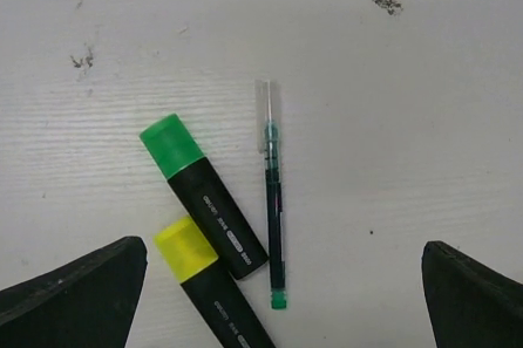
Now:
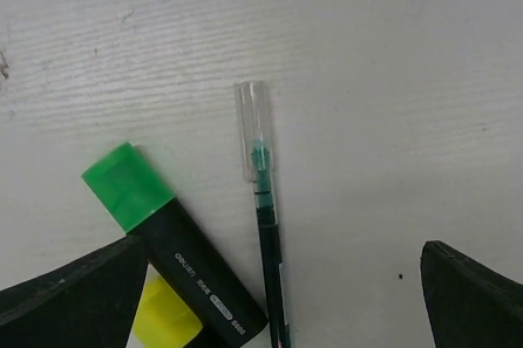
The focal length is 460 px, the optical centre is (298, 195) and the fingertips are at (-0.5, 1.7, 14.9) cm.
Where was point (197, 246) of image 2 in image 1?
[220, 193]
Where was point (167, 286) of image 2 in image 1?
[193, 223]
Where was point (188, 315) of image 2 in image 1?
[207, 247]
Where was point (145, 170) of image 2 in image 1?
[185, 136]
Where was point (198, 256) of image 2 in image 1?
[220, 200]
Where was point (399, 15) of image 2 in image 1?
[373, 44]
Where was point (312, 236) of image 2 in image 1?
[306, 195]
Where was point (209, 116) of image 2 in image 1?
[235, 103]
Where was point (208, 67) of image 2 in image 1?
[237, 69]
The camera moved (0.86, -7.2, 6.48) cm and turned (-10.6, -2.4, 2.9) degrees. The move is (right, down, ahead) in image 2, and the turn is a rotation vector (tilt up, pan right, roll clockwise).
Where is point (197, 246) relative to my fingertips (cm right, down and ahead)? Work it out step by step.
In image 1: (220, 193)
Lens distortion: small
Without the rotation = (220, 193) rotated by (10.6, 2.4, -2.9) degrees = (236, 111)
Parallax in y = 111 - 246 = -135 px
Pixels from centre = 111 - 195 = -84 px
Depth = (focal length * move down - pixels from centre * move ahead) / parallax = (460 * (-7.2) - (-84) * 6.48) / (-135) = (-3312 - (-544.32)) / (-135) = -2767.68 / (-135) = 20.5 cm
Right of the camera = (x - centre x) * depth / focal length = (197 - 298) * 20.5 / 460 = -4.5 cm
Down from the camera = (y - centre y) * depth / focal length = (246 - 195) * 20.5 / 460 = 2.3 cm
Offset = (right, down, depth) - fingertips = (-4.5, 2.3, 20.5) - (-0.5, 1.7, 14.9) = (-4.0, 0.6, 5.6) cm
Would the fingertips close on that exact spot? no
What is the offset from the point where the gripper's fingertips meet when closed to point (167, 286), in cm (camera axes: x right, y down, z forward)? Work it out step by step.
In image 1: (193, 223)
Lens distortion: small
Without the rotation = (193, 223) rotated by (10.6, 2.4, -2.9) degrees = (212, 143)
Parallax in y = 143 - 286 = -143 px
Pixels from centre = 143 - 195 = -52 px
Depth = (focal length * move down - pixels from centre * move ahead) / parallax = (460 * (-7.2) - (-52) * 6.48) / (-143) = (-3312 - (-336.96)) / (-143) = -2975.04 / (-143) = 20.8 cm
Right of the camera = (x - centre x) * depth / focal length = (167 - 298) * 20.8 / 460 = -5.9 cm
Down from the camera = (y - centre y) * depth / focal length = (286 - 195) * 20.8 / 460 = 4.1 cm
Offset = (right, down, depth) - fingertips = (-5.9, 4.1, 20.8) - (-0.5, 1.7, 14.9) = (-5.4, 2.4, 5.9) cm
Would the fingertips close on that exact spot? no
